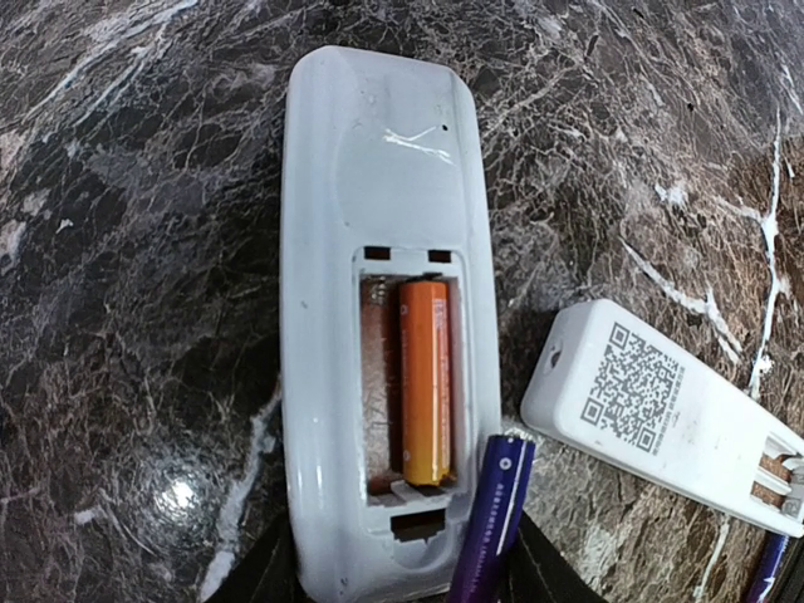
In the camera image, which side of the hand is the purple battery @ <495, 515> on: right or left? Right.
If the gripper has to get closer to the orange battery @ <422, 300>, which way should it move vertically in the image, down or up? Up.
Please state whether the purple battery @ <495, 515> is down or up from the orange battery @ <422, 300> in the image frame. Down.
